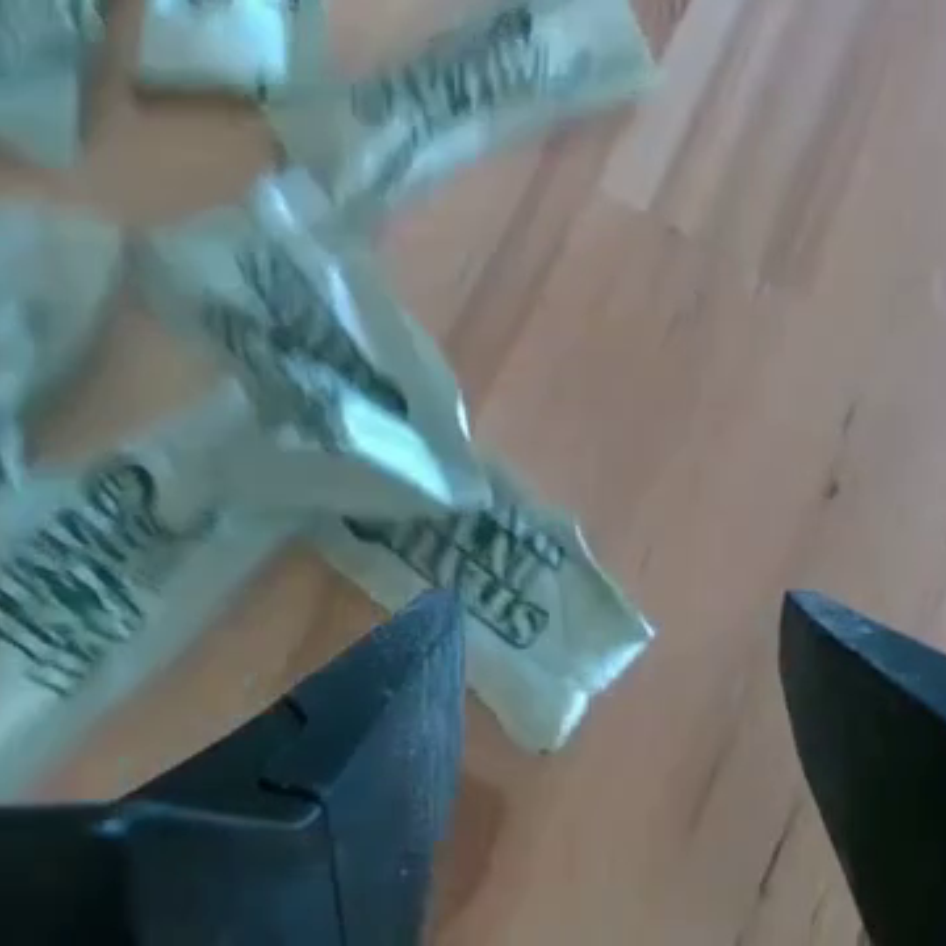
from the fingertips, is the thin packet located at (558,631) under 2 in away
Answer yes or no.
yes
